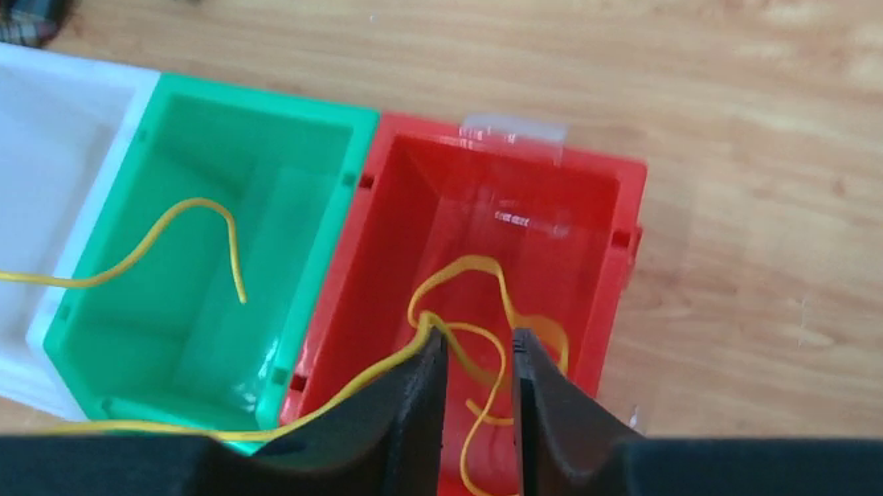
Is the red bin at (x=511, y=199) positioned on the right or on the left of the green plastic bin at (x=168, y=353), as seen in the image?

Right

Going by the photo, to move the red bin at (x=511, y=199) to where the white plastic bin at (x=44, y=106) is, would you go right or left?

Left

In the picture, does the path from the green plastic bin at (x=168, y=353) to the white plastic bin at (x=44, y=106) go down or up?

Up

To reach the white plastic bin at (x=44, y=106), which vertical direction in the picture must the red bin at (x=511, y=199) travel?

Up

